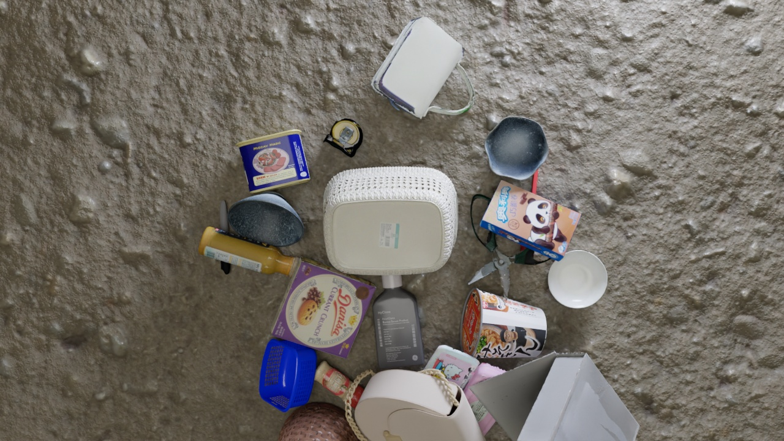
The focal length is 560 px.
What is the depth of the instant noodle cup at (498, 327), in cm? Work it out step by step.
Endpoints: (460, 323), (546, 323)
True size ≈ 15.0 cm
Size in pixels = 546 - 460 = 86 px
Depth = focal length · true size / size in pixels = 560 · 15.0 / 86 = 97.7 cm
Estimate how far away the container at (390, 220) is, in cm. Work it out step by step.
Endpoints: (323, 220), (458, 220)
True size ≈ 23.1 cm
Size in pixels = 458 - 323 = 135 px
Depth = focal length · true size / size in pixels = 560 · 23.1 / 135 = 95.8 cm
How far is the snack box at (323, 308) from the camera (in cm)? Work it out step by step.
Endpoints: (284, 296), (361, 324)
True size ≈ 14.7 cm
Size in pixels = √((361 - 284)² + (324 - 296)²) = 82 px
Depth = focal length · true size / size in pixels = 560 · 14.7 / 82 = 100.4 cm
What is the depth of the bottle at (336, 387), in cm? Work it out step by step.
Endpoints: (316, 368), (359, 399)
True size ≈ 9.7 cm
Size in pixels = √((359 - 316)² + (399 - 368)²) = 53 px
Depth = focal length · true size / size in pixels = 560 · 9.7 / 53 = 102.5 cm
